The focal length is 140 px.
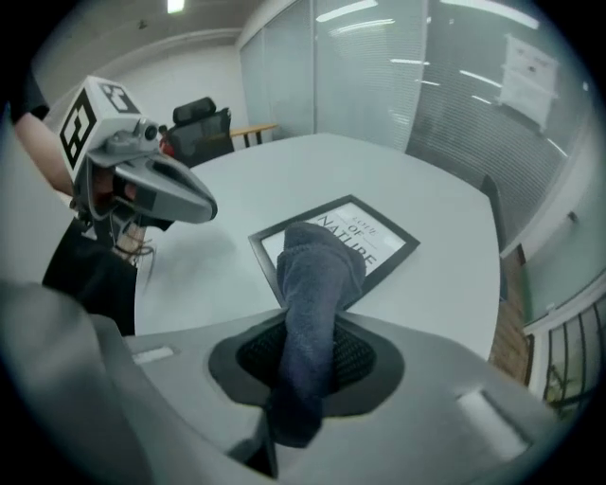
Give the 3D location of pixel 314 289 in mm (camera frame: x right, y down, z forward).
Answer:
(7, 33, 94)

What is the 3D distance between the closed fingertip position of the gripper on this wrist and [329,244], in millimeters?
57

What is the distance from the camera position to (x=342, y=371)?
66mm

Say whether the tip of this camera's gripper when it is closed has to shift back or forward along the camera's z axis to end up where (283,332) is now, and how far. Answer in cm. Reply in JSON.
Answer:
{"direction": "back", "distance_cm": 1.9}

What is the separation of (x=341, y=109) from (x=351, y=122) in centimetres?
18.8

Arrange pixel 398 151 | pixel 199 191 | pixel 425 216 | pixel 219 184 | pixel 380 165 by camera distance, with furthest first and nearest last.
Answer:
pixel 398 151 > pixel 380 165 > pixel 219 184 > pixel 425 216 > pixel 199 191

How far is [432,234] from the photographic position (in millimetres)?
221

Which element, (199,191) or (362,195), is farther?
(362,195)

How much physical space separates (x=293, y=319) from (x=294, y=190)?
0.933 ft

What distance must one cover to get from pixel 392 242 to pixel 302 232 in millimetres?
165

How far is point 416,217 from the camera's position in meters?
0.253

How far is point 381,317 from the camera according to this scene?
139 mm

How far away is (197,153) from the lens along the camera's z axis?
903 millimetres

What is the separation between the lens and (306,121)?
1.494 meters

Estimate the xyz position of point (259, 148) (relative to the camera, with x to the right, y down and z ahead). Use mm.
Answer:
(-226, -460, 630)

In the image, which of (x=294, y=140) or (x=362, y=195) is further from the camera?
(x=294, y=140)

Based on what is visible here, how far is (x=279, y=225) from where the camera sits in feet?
0.771

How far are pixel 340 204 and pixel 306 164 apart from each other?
0.248m

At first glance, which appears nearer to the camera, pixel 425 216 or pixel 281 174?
pixel 425 216

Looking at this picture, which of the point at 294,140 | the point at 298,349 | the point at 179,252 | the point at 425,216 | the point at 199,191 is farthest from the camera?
the point at 294,140

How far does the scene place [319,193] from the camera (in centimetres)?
30.8

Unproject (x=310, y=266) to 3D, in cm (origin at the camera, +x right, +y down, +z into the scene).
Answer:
(0.4, 1.9, 10.1)

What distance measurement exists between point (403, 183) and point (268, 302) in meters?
0.454

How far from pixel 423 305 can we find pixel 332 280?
15.0 cm

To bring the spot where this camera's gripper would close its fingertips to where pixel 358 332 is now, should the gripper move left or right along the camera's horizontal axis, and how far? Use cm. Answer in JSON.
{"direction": "right", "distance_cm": 3.7}

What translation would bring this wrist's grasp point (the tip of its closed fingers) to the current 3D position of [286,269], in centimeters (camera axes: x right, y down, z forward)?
(-0.8, -3.0, 0.5)

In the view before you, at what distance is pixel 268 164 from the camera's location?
45.2 cm
